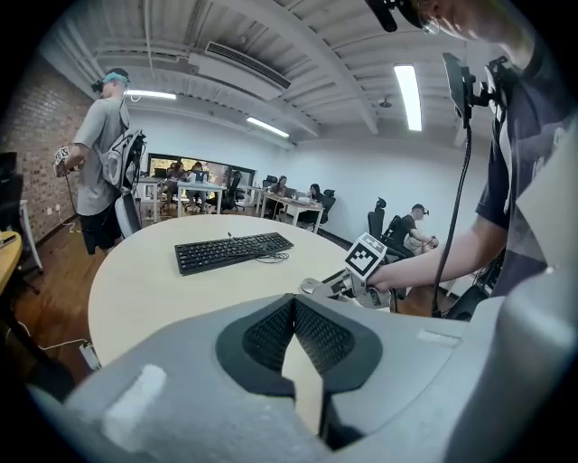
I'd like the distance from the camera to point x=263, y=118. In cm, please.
roughly 342.3 cm
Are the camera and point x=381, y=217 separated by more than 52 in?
yes
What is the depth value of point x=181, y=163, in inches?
roughly 111.6 in
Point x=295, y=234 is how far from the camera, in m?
roughly 0.790 m
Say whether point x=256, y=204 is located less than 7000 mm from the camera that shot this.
yes
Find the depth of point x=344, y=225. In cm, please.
roughly 322.7 cm
